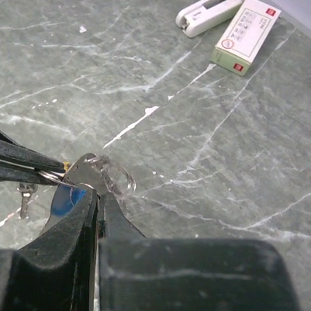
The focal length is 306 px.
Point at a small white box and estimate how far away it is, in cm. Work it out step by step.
Pixel: (244, 36)
Edge pixels: (226, 68), (263, 2)
Apparent size = sqrt((263 - 226)^2 + (68 - 2)^2) = 76 px
True size: about 11.5 cm
Distance from the camera = focal length * true size / apparent size = 306 * 11.5 / 76 = 46.3 cm
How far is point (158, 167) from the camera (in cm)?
39.8
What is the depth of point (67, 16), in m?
0.493
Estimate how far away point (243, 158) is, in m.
0.403
